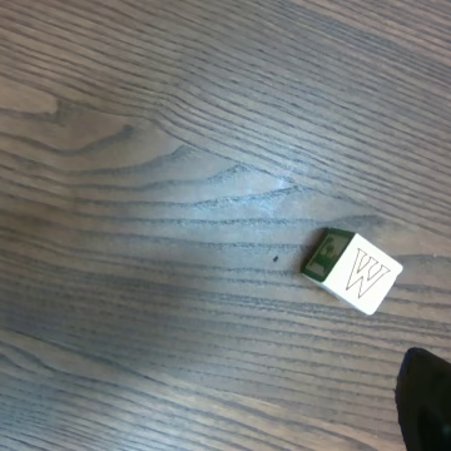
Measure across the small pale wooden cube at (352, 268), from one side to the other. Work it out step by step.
Actual size: about 3.0 cm
Edge pixels: (336, 295), (369, 243)
Size in pixels = sqrt((369 - 336)^2 + (295 - 243)^2) = 62 px
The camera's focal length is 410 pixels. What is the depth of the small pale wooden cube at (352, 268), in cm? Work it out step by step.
Depth = focal length * actual size / size in pixels = 410 * 3.0 / 62 = 19.8 cm
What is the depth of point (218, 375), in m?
0.224
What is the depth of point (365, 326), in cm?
23.0
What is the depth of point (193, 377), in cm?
22.2
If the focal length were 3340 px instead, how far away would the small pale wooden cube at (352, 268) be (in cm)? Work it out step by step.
Depth = focal length * actual size / size in pixels = 3340 * 3.0 / 62 = 161.6 cm
